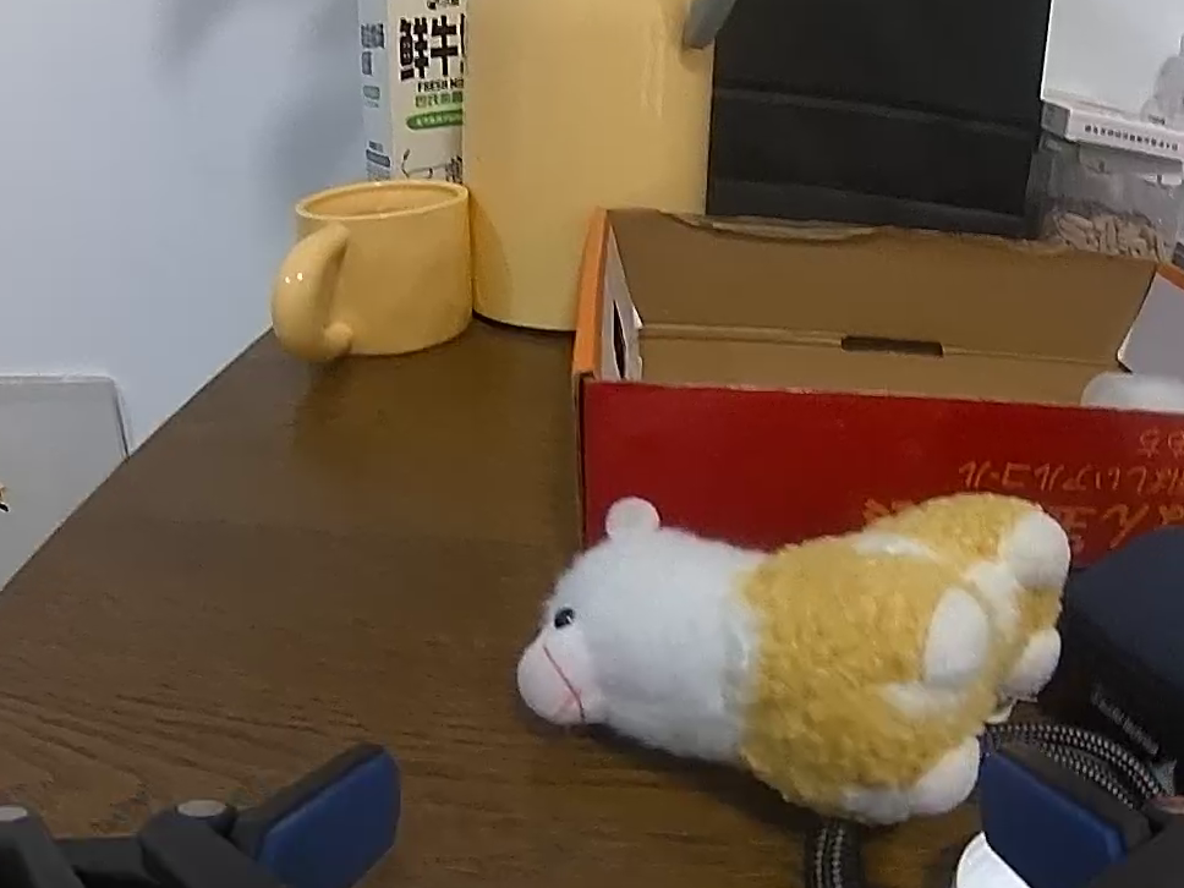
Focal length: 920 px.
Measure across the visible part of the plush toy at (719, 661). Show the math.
Physical size ≈ 13.5 cm
Endpoints: (520, 664), (1057, 656)
Apparent size = √((1057 - 520)² + (664 - 656)²) = 537 px
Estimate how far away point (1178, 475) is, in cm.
28.6
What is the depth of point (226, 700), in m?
0.238
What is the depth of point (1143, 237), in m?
0.566
